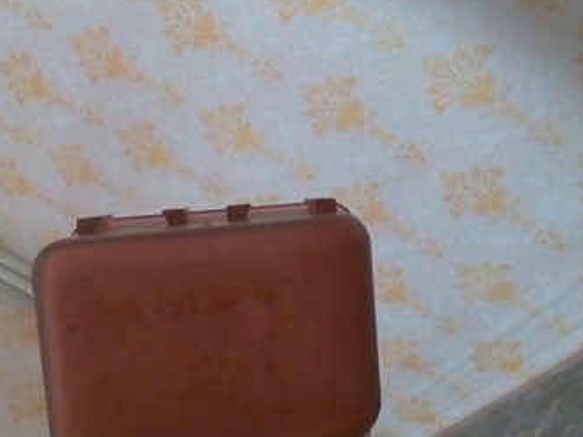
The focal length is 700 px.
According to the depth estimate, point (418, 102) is 49.7 centimeters from the camera.
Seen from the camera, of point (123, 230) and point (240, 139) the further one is point (240, 139).
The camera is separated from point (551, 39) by 43.7 centimeters.
